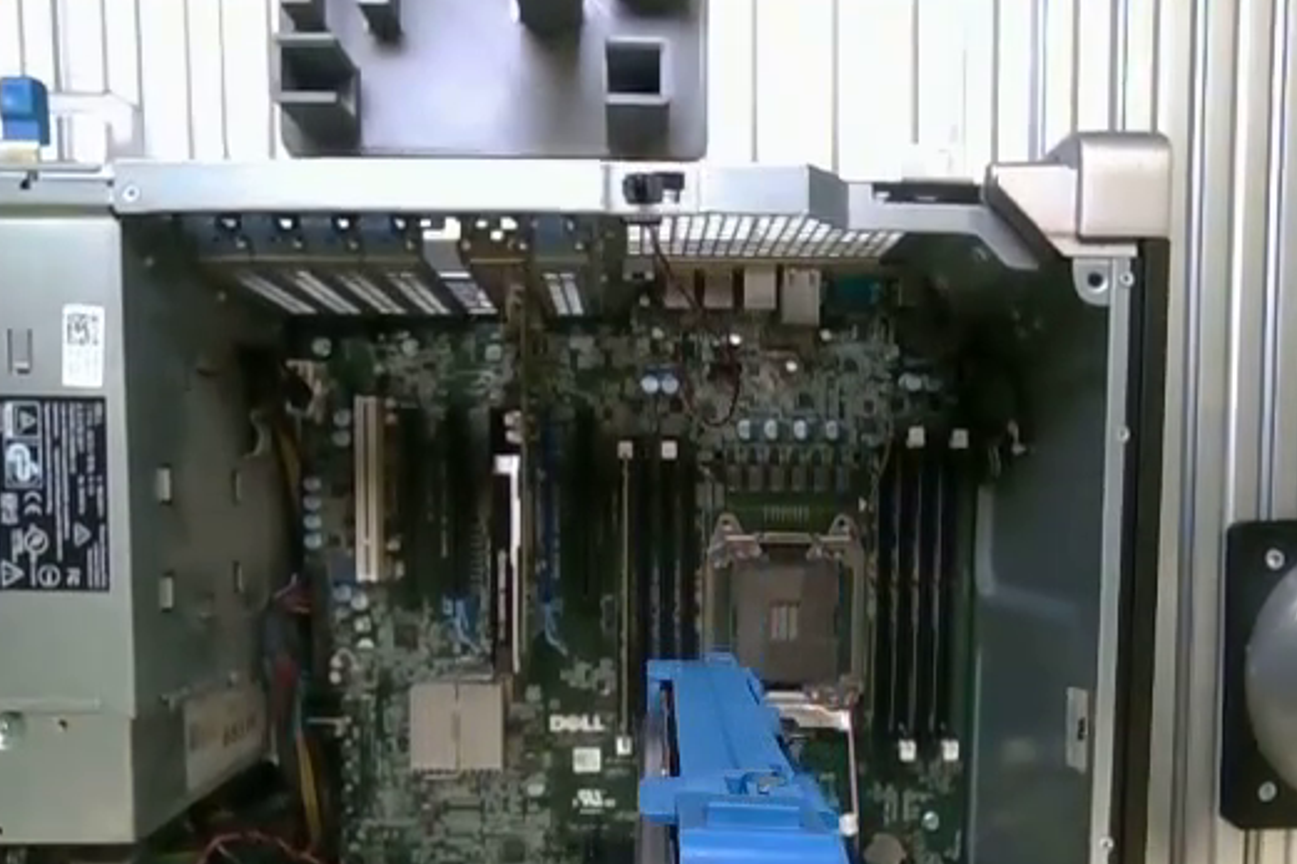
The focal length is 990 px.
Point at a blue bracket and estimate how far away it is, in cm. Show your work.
Position in the image: (23, 95)
Endpoints: (23, 78), (23, 140)
Span in the image = 140 − 78 = 62 px
True span ≈ 1.9 cm
Depth = focal length × true span / span in the image = 990 × 1.9 / 62 = 30.3 cm
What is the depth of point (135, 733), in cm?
33.6
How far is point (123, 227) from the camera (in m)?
0.320
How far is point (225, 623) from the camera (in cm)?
40.6
